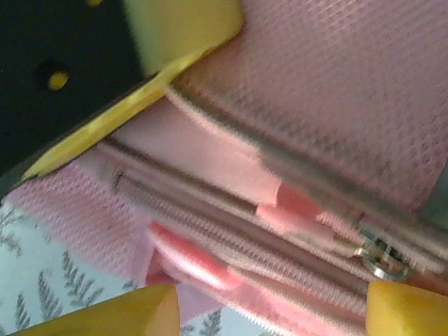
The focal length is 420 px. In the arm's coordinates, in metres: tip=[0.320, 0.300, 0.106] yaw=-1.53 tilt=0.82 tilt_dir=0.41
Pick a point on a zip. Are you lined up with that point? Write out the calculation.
Zip: at (243, 227)
Going straight down, the gripper lands at: (304, 300)
Gap right in the picture ≈ -0.012 m
Gap up in the picture ≈ 0.020 m
Picture right, in the arm's axes = (cos(yaw), sin(yaw)) = (cos(-1.53), sin(-1.53)) = (0.041, -0.999)
Picture up, in the arm's axes = (-sin(yaw), cos(yaw)) = (0.999, 0.041)
Move = gap right × picture right + gap up × picture up = -0.012 × (0.041, -0.999) + 0.020 × (0.999, 0.041) = (0.019, 0.013) m
Target = tip + move = (0.320, 0.300) + (0.019, 0.013) = (0.339, 0.313) m
Distance to move = √(0.019² + 0.013²) = 0.023 m
Lined up (within 0.02 m)? 0.023 ≥ 0.02, so no
